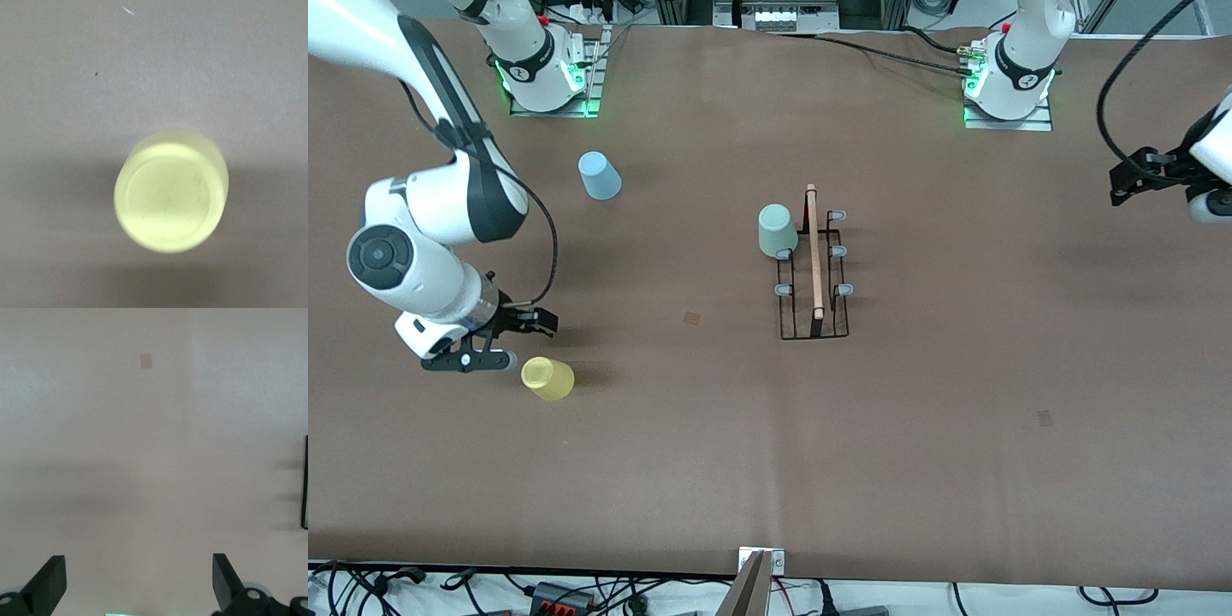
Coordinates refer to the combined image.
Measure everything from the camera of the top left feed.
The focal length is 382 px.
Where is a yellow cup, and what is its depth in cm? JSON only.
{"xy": [169, 193], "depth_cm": 19.0}
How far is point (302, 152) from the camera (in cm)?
27.1
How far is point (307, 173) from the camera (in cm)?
27.3
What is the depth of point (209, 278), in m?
0.285
